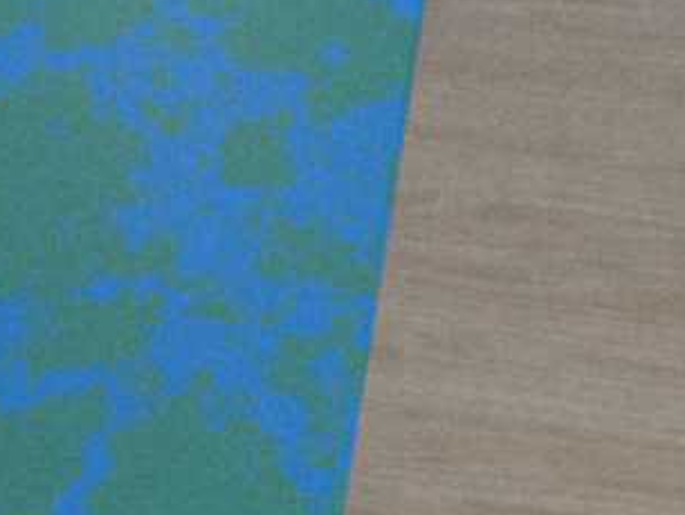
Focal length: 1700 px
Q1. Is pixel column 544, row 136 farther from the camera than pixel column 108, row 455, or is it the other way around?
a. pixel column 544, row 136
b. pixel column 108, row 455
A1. a

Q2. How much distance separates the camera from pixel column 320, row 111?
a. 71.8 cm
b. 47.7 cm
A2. a

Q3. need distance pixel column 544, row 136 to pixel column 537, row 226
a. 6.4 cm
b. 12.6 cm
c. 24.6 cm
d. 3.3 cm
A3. b

